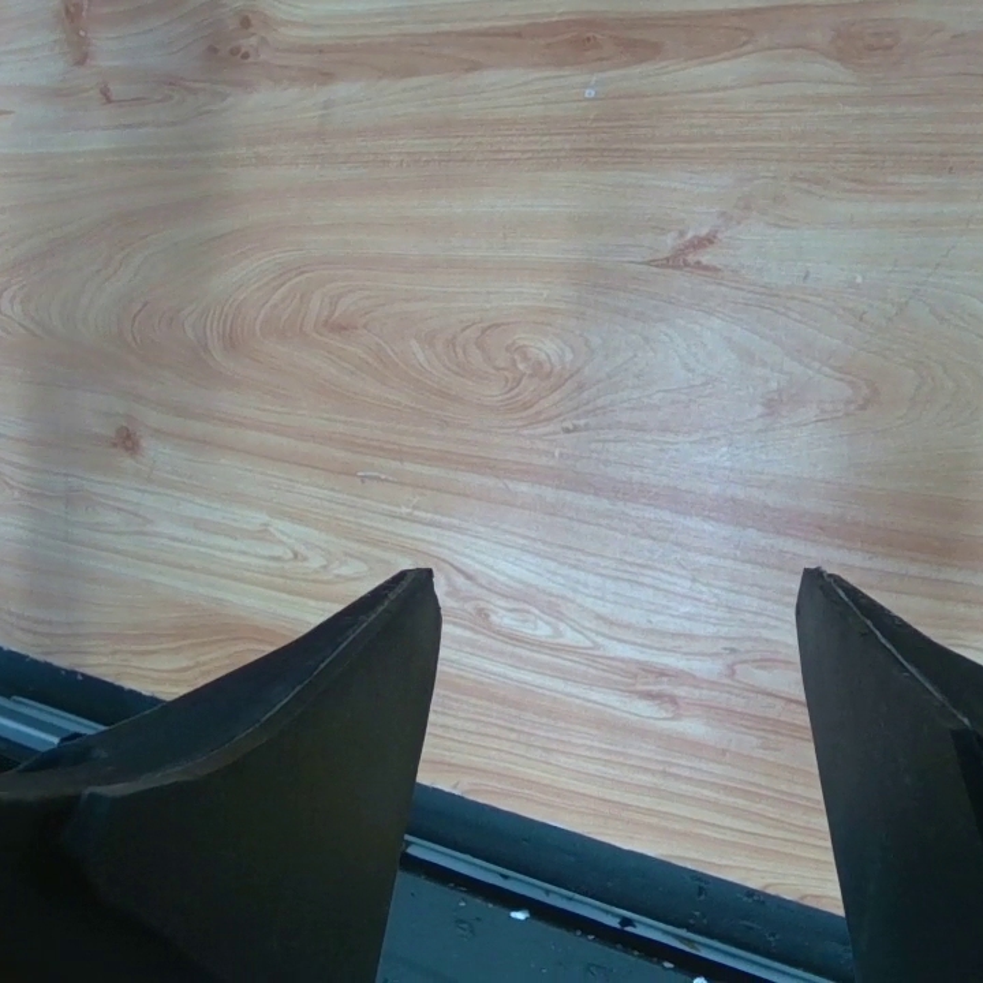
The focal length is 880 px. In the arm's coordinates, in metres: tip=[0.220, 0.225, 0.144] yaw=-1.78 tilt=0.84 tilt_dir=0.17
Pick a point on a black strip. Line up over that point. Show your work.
Black strip: pixel (686, 899)
Spot straight below the gripper: (787, 498)
Gap right in the image: about -0.036 m
Gap up in the image: about -0.144 m
Image right, in the arm's axes = (cos(yaw), sin(yaw)) = (cos(-1.78), sin(-1.78)) = (-0.208, -0.978)
Image up, in the arm's axes = (-sin(yaw), cos(yaw)) = (0.978, -0.208)
Move = gap right * image right + gap up * image up = -0.036 * (-0.208, -0.978) + (-0.144) * (0.978, -0.208) = (-0.133, 0.065) m
Target = tip + move = (0.220, 0.225) + (-0.133, 0.065) = (0.087, 0.290) m
Distance to move = sqrt((-0.133)^2 + 0.065^2) = 0.148 m
Already lined up (within 0.02 m)? 0.148 >= 0.02, so no
